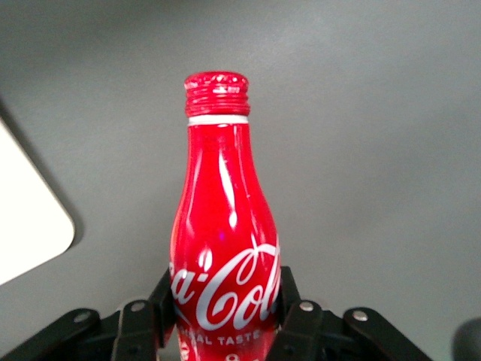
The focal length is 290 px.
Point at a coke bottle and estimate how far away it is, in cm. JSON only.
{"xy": [224, 266], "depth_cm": 10.6}
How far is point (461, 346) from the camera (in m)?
0.480
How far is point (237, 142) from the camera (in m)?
0.116
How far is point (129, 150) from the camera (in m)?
0.369
